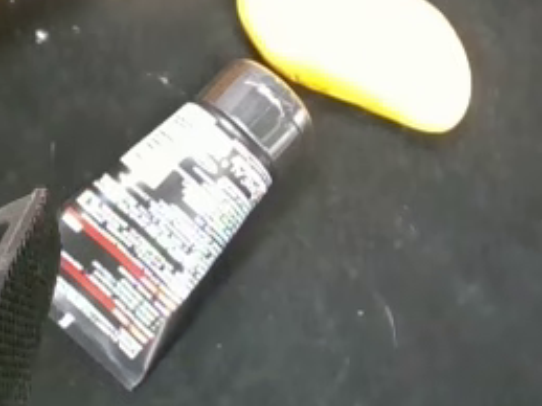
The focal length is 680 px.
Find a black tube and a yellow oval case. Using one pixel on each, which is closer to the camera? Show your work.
Black tube: at (178, 216), depth ≈ 26.2 cm
Yellow oval case: at (352, 36), depth ≈ 30.0 cm
Comparison: 26.2 < 30.0
Closer to the camera: black tube
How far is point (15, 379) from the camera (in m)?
0.10
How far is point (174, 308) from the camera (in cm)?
26.3
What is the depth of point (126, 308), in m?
0.26
